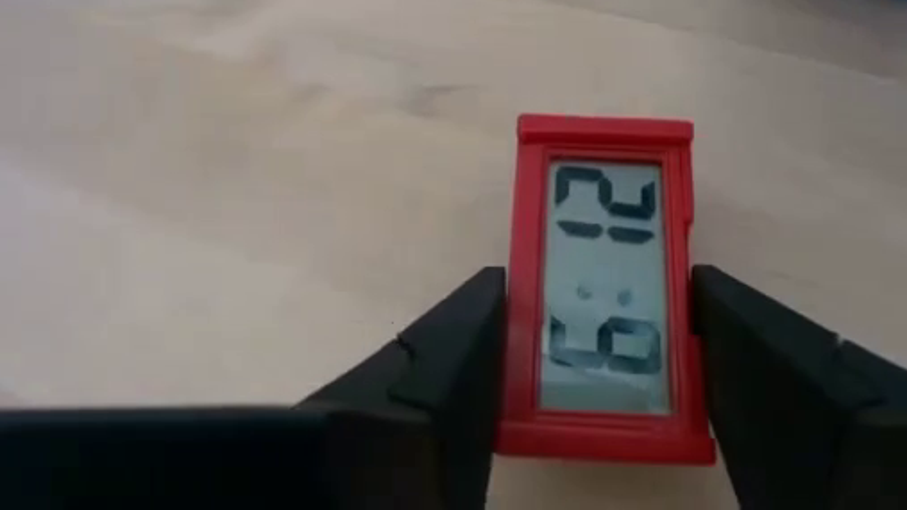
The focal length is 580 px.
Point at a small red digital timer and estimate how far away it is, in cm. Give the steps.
Location: (601, 403)
Edge pixels: (605, 458), (620, 119)
Size in pixels = √((620 − 605)² + (458 − 119)²) = 339 px
Actual size ≈ 5.9 cm
Depth = focal length × actual size ÷ size in pixels = 580 × 5.9 ÷ 339 = 10.1 cm
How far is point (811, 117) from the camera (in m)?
0.15
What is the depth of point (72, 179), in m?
0.15
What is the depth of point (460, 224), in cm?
13.9
